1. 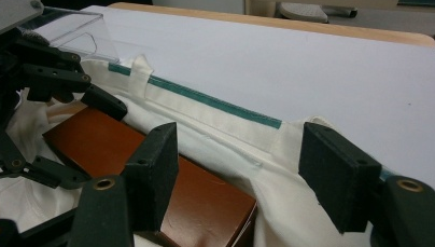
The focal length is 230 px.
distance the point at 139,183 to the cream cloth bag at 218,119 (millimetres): 142
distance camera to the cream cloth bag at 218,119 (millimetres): 206
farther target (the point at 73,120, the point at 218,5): point at 218,5
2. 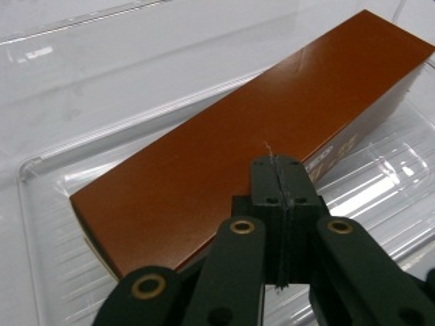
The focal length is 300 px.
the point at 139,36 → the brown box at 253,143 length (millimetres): 189
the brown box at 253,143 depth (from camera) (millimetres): 120
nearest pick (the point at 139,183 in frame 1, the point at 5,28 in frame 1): point at 139,183 in frame 1
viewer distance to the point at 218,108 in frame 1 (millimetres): 207
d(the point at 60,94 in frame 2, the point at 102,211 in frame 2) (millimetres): 161
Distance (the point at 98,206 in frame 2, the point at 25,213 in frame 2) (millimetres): 103
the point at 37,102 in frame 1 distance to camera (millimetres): 231
